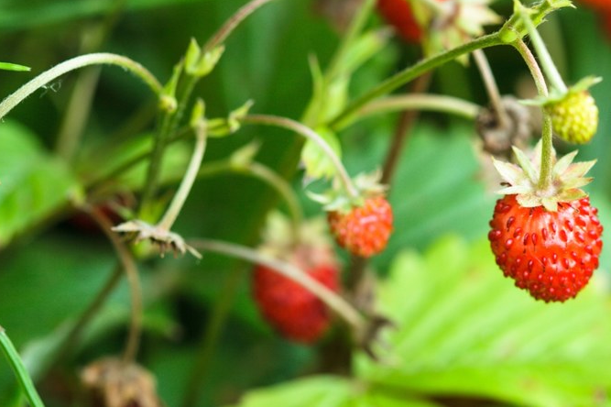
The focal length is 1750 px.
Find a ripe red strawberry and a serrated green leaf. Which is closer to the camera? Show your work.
Ripe red strawberry: at (545, 229), depth: about 17.4 cm
Serrated green leaf: at (13, 191), depth: about 22.9 cm
Compare the depths: 17.4 < 22.9
Closer to the camera: ripe red strawberry
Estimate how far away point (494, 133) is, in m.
0.200
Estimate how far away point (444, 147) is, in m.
0.281
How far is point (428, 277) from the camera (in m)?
0.248
